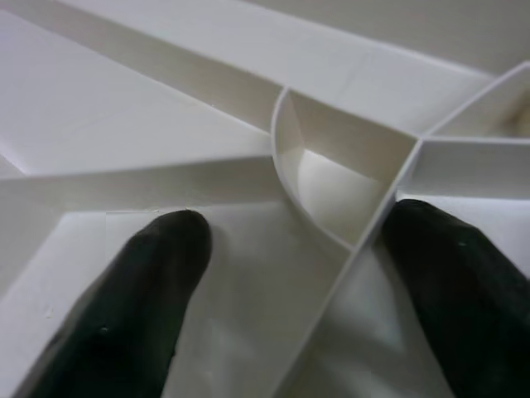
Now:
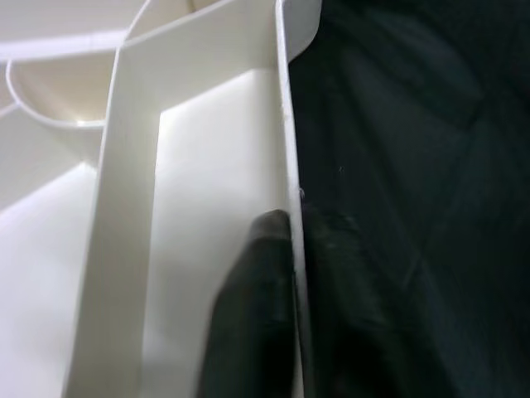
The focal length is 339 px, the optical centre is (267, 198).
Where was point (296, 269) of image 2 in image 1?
on the gripper
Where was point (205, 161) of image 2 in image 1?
out of view
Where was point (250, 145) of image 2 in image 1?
out of view
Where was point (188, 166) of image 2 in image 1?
out of view
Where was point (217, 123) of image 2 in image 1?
out of view
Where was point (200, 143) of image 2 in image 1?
out of view
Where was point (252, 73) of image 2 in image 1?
out of view
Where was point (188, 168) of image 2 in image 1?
out of view
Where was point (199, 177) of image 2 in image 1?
out of view
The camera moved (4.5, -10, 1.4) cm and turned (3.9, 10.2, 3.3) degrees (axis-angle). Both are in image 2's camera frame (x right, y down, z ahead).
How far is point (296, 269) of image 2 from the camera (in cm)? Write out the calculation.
Match in image 1: it moves with the camera, so can't triangulate
Depth by eye: about 7.0 cm
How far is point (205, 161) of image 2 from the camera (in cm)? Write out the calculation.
Match in image 1: out of view, so can't triangulate
Depth by eye: about 15.6 cm
